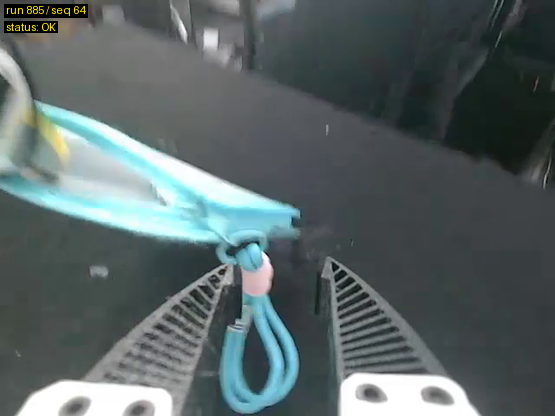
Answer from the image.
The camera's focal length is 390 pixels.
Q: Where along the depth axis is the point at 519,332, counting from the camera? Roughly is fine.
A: about 28 cm
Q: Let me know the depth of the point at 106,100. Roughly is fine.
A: about 46 cm
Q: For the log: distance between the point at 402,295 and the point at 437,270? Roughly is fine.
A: about 4 cm
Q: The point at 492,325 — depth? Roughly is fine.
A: about 28 cm
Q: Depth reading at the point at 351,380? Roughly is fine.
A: about 8 cm
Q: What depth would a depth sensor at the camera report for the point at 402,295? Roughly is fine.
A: about 30 cm
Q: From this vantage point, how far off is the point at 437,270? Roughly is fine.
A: about 31 cm
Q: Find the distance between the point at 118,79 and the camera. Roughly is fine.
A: about 49 cm
